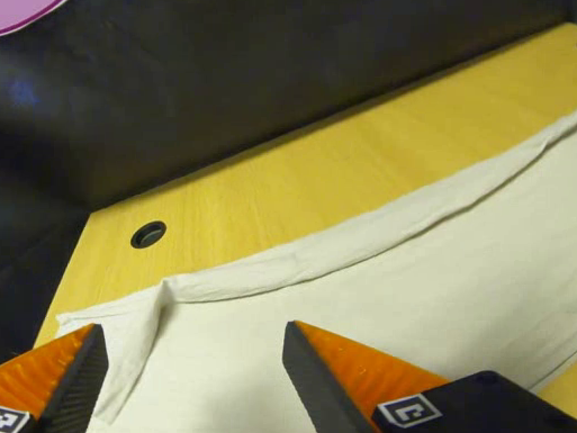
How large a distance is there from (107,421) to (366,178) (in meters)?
0.365

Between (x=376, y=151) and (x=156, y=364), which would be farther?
(x=376, y=151)

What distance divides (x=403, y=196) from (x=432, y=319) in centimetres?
15.4

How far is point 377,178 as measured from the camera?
0.386m

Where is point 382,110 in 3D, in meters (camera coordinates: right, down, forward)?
(0.144, -0.166, 0.492)

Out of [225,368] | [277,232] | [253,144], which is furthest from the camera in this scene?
[253,144]

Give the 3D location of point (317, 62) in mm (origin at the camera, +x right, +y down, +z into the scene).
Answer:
(51, -237, 457)

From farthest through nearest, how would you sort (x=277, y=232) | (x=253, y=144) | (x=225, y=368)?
(x=253, y=144), (x=277, y=232), (x=225, y=368)

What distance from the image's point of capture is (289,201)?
15.84 inches

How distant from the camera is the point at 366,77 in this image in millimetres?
495

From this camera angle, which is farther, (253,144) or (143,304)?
(253,144)

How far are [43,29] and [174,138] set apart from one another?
0.252 metres

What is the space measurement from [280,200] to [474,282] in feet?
0.783

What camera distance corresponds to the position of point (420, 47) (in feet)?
1.610

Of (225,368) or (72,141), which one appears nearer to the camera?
(225,368)

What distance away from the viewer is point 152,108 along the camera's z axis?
0.432 m

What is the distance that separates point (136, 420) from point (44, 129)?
42.9 centimetres

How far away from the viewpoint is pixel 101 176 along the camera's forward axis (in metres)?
0.482

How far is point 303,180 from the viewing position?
426 millimetres

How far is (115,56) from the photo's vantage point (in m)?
0.366

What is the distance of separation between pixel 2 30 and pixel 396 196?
1.681 ft

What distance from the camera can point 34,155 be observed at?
16.37 inches

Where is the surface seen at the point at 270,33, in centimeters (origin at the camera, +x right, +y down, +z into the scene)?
(-1.1, -26.4, 40.8)
